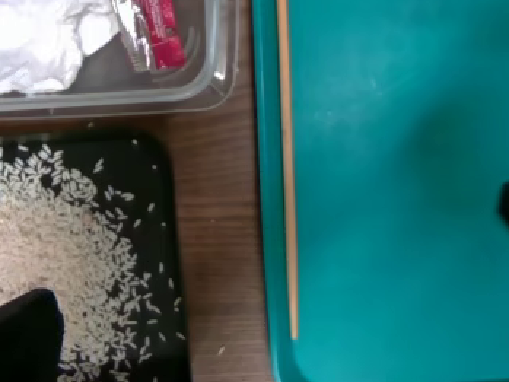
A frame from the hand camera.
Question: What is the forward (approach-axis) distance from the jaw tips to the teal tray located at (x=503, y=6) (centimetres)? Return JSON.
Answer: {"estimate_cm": 24.9}

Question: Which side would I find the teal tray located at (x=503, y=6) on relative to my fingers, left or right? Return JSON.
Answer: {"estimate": "right"}

